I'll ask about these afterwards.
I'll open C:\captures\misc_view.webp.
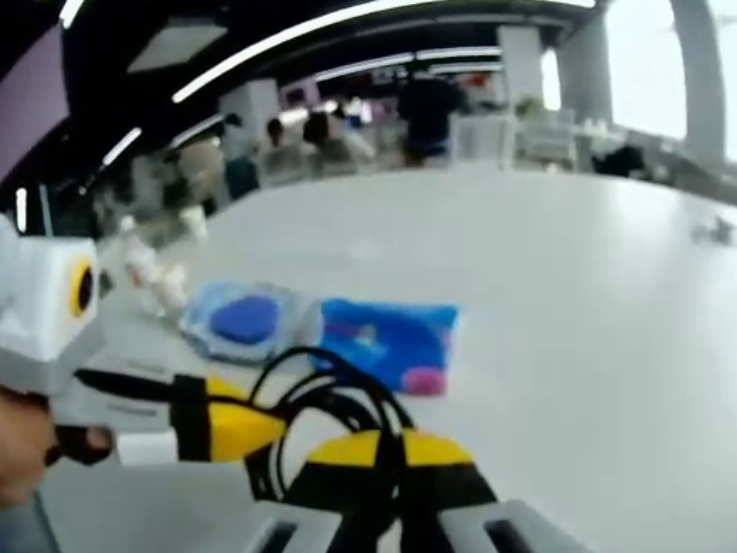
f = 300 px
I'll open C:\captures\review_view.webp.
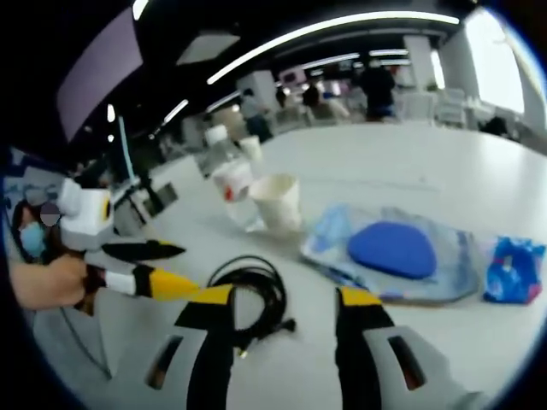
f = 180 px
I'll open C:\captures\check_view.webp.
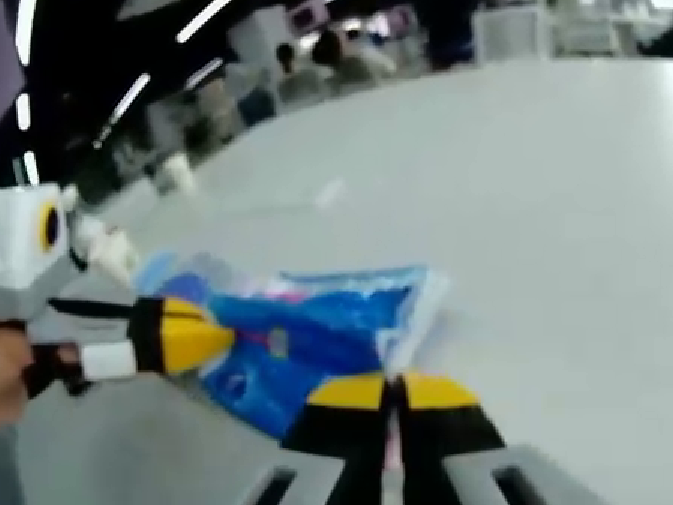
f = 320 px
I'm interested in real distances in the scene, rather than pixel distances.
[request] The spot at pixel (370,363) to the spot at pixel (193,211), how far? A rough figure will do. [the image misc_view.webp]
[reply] about 80 centimeters
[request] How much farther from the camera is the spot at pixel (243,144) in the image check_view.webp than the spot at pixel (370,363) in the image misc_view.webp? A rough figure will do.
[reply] 67 centimeters
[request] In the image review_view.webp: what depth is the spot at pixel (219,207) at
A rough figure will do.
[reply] about 43 centimeters
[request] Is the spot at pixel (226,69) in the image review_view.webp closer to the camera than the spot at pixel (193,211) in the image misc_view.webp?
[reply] no
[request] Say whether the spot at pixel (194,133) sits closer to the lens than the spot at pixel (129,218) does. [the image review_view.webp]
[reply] no
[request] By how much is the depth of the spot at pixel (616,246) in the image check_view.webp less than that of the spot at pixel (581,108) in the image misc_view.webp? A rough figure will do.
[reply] 332 centimeters
